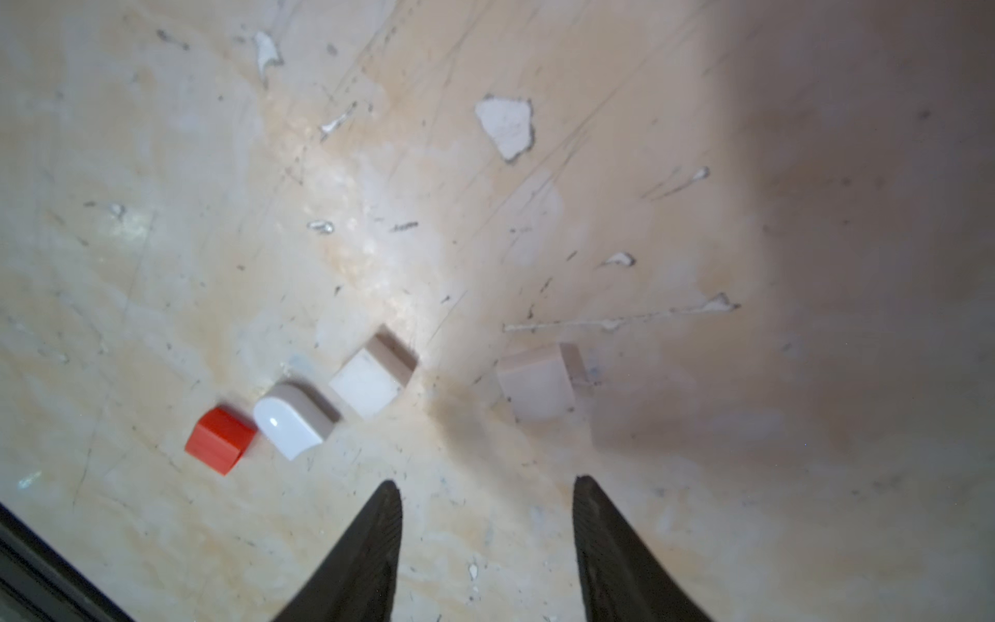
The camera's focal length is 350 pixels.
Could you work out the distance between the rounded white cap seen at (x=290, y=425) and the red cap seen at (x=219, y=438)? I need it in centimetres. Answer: Looks like 3 cm.
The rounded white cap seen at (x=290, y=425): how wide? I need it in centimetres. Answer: Around 2 cm, I'd say.
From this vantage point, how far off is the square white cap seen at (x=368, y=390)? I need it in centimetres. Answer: Estimated at 10 cm.
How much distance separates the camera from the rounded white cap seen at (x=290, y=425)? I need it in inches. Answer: The rounded white cap seen at (x=290, y=425) sits about 4 in away.
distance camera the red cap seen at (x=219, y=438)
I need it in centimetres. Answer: Roughly 11 cm from the viewpoint.
